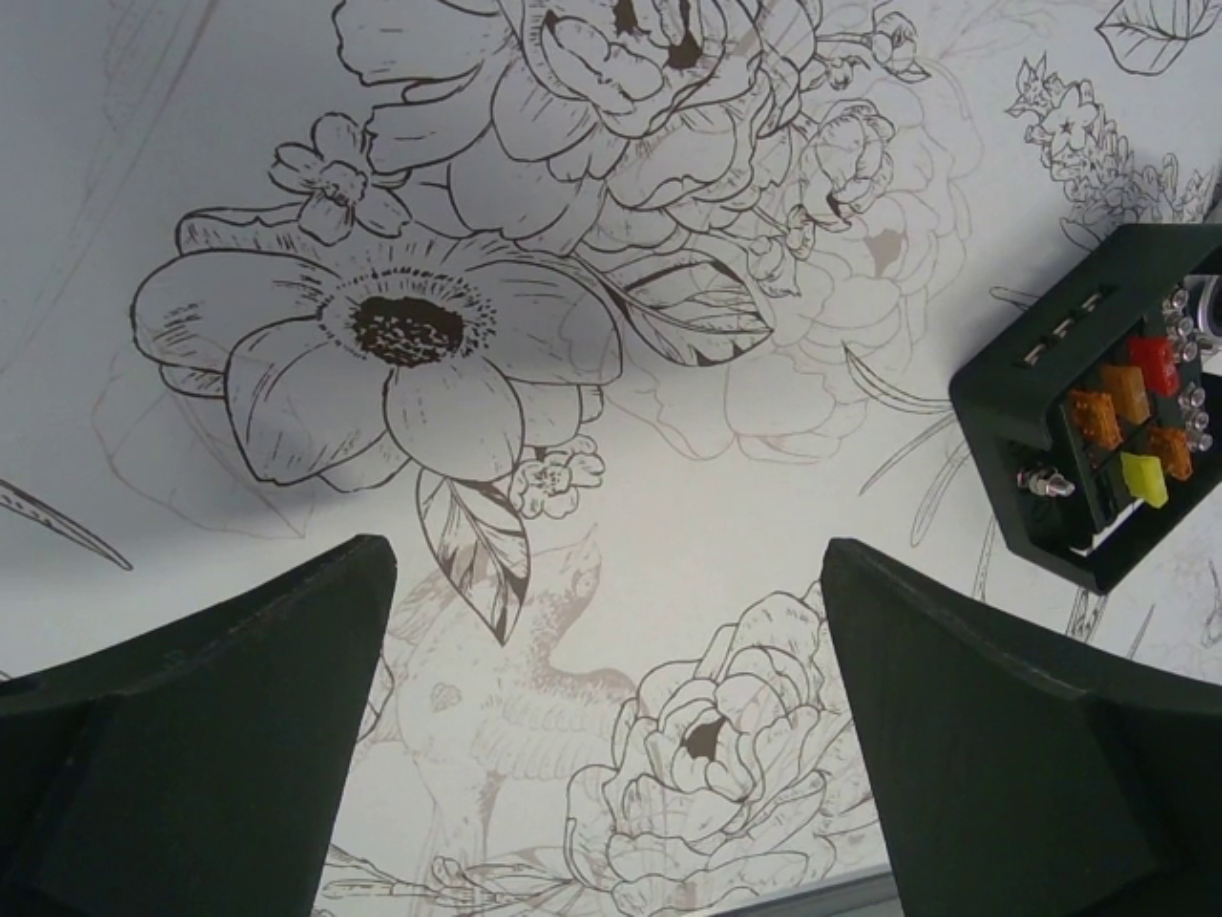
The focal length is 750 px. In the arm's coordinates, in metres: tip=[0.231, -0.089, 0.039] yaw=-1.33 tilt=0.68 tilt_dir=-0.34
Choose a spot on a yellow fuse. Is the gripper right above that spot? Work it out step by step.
Yellow fuse: pixel (1142, 469)
Going straight down, the gripper lands at: (524, 491)
Gap right in the image ≈ 0.190 m
Gap up in the image ≈ -0.012 m (measured in the arm's xy plane; from this camera angle, the point appears above the landing spot)
Image right, in the arm's axes = (cos(yaw), sin(yaw)) = (cos(-1.33), sin(-1.33)) = (0.238, -0.971)
Image up, in the arm's axes = (-sin(yaw), cos(yaw)) = (0.971, 0.238)
Move = gap right * image right + gap up * image up = 0.190 * (0.238, -0.971) + (-0.012) * (0.971, 0.238) = (0.034, -0.187) m
Target = tip + move = (0.231, -0.089) + (0.034, -0.187) = (0.265, -0.276) m
Distance to move = sqrt(0.034^2 + (-0.187)^2) = 0.190 m
Lined up (within 0.02 m)? 0.190 >= 0.02, so no
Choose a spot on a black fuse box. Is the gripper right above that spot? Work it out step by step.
Black fuse box: pixel (1083, 405)
Going straight down, the gripper lands at: (524, 491)
Gap right in the image ≈ 0.159 m
Gap up in the image ≈ 0.011 m
Image right, in the arm's axes = (cos(yaw), sin(yaw)) = (cos(-1.33), sin(-1.33)) = (0.238, -0.971)
Image up, in the arm's axes = (-sin(yaw), cos(yaw)) = (0.971, 0.238)
Move = gap right * image right + gap up * image up = 0.159 * (0.238, -0.971) + 0.011 * (0.971, 0.238) = (0.049, -0.152) m
Target = tip + move = (0.231, -0.089) + (0.049, -0.152) = (0.280, -0.241) m
Distance to move = sqrt(0.049^2 + (-0.152)^2) = 0.160 m
Lined up (within 0.02 m)? 0.160 >= 0.02, so no
